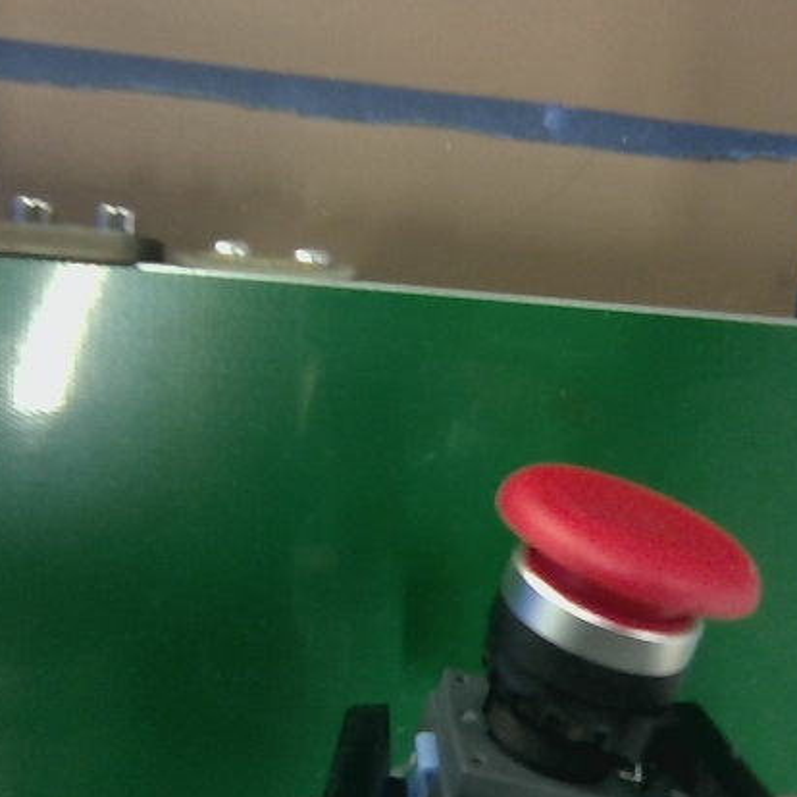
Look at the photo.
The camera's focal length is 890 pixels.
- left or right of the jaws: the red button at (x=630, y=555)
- Right
